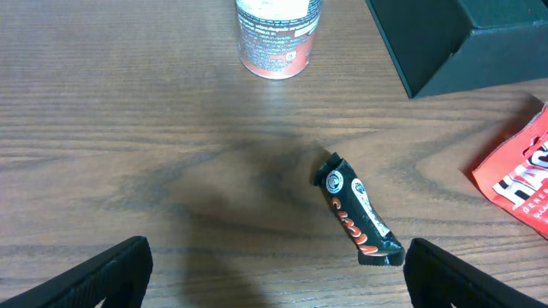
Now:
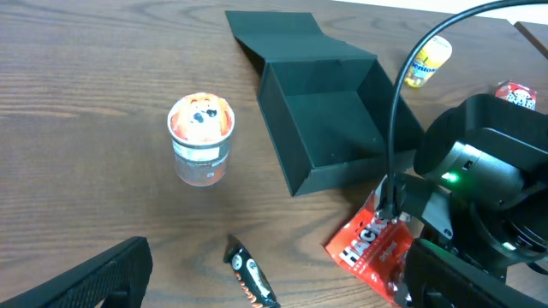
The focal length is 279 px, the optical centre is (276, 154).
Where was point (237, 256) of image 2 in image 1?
[335, 173]
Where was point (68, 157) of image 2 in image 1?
[102, 39]
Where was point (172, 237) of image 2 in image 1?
[236, 145]
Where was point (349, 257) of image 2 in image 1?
[513, 192]
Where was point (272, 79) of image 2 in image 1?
out of view
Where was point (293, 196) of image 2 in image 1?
[412, 98]
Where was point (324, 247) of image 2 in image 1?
[468, 174]
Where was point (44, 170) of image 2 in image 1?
[74, 54]
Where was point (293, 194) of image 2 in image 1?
[412, 95]
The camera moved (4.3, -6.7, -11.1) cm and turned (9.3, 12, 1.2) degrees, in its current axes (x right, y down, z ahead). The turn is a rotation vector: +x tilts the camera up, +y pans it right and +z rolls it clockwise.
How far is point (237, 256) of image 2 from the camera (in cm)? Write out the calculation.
Same point in image 1: (335, 173)
Lens distortion: small
Corrected for the turn = (335, 173) rotated by (-9.3, -12, -1.2) degrees = (277, 218)
Shift in x = 277 - 237 = 40 px
Pixels from centre = 277 - 276 = 1 px
Depth = (focal length * move right - pixels from centre * move ahead) / shift = (279 * 4.3 - 1 * (-11.1)) / 40 = (1199.7 - (-11.1)) / 40 = 1210.8 / 40 = 30.3 cm
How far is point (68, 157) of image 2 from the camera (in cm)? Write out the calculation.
Same point in image 1: (102, 39)
Lens distortion: small
Corrected for the turn = (102, 39) rotated by (-9.3, -12, -1.2) degrees = (19, 79)
Shift in y = 79 - 157 = -78 px
Pixels from centre = 79 - 154 = -75 px
Depth = (focal length * move down - pixels from centre * move ahead) / shift = (279 * (-6.7) - (-75) * (-11.1)) / (-78) = (-1869.3 - 832.5) / (-78) = -2701.8 / (-78) = 34.6 cm
